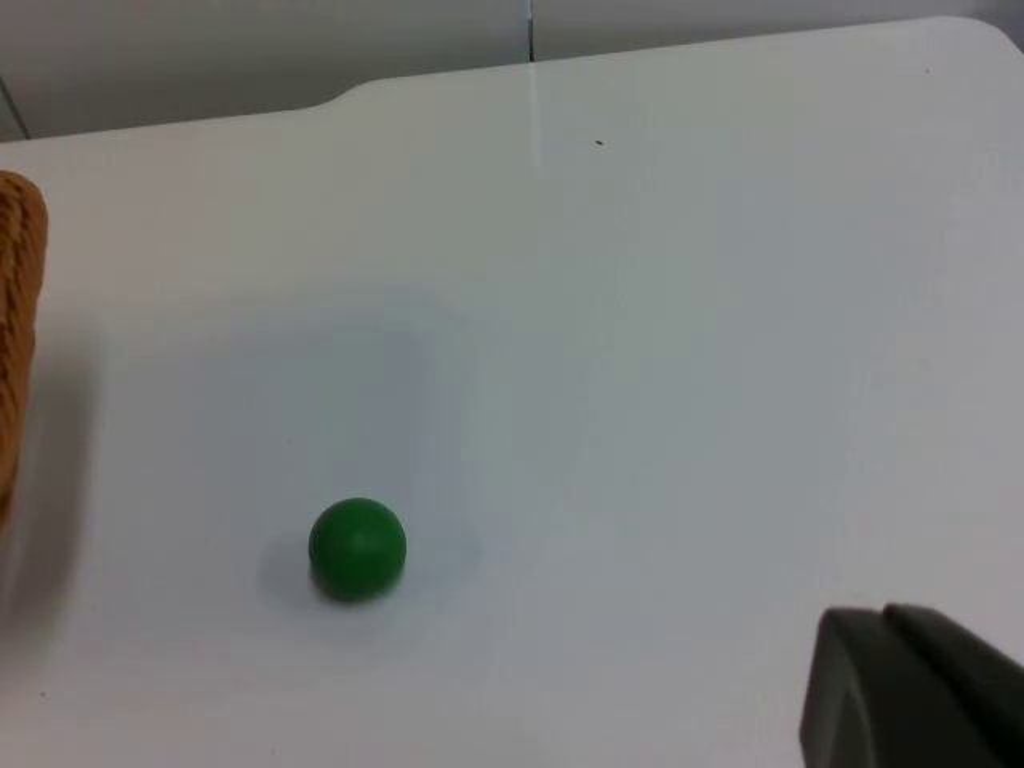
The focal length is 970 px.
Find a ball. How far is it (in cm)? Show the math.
Location: (357, 549)
Edge pixels: (358, 498), (358, 602)
Size in pixels = 602 - 498 = 104 px
Physical size ≈ 4.6 cm
Depth = focal length · physical size / size in pixels = 970 · 4.6 / 104 = 42.9 cm
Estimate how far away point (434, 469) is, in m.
0.492
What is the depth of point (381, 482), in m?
0.489
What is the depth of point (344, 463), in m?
0.499
